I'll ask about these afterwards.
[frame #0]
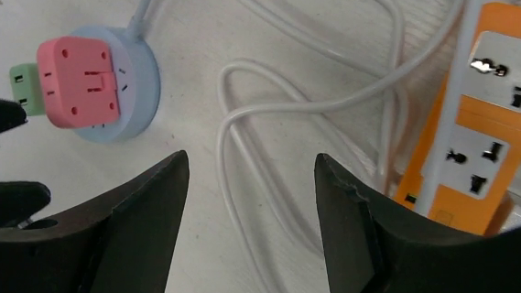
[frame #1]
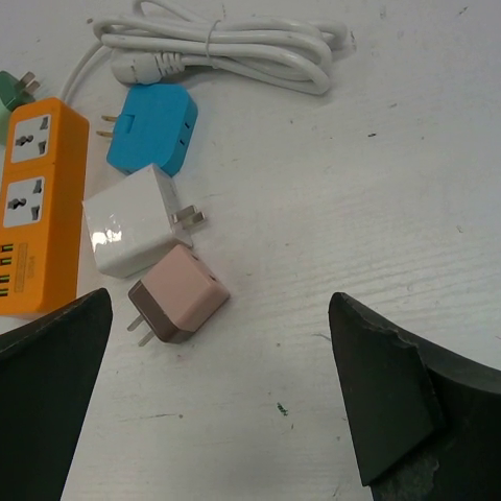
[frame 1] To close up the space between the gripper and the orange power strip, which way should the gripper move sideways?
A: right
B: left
B: left
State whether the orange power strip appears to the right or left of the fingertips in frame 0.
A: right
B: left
A: right
